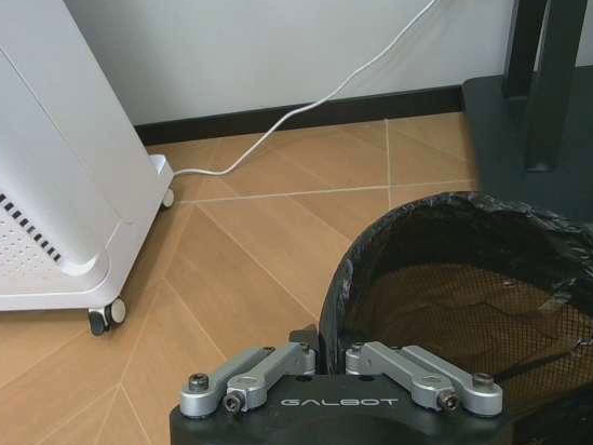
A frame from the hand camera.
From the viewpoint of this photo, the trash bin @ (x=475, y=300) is 0.30 m away.
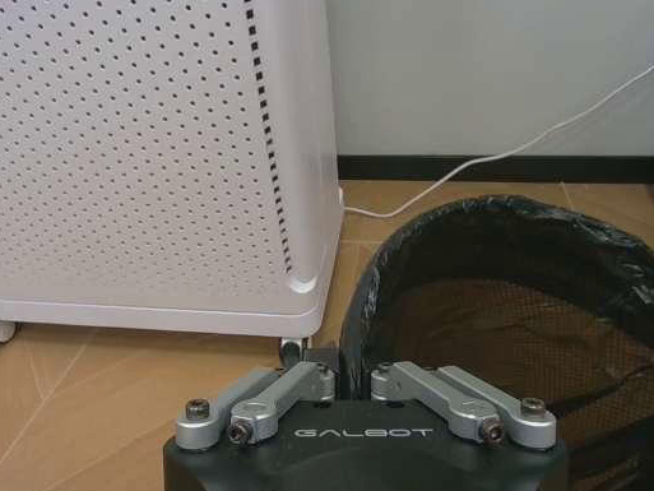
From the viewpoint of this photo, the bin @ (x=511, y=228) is 0.28 m away.
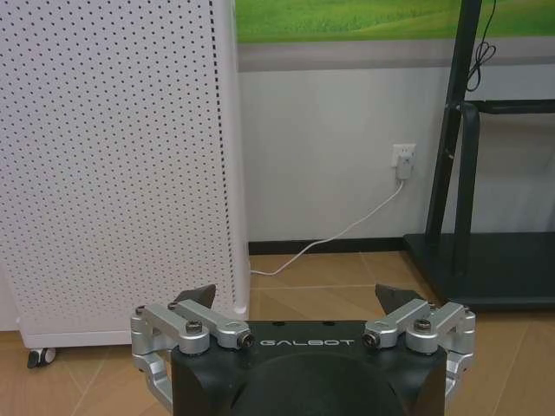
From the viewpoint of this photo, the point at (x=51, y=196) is 0.70 m away.
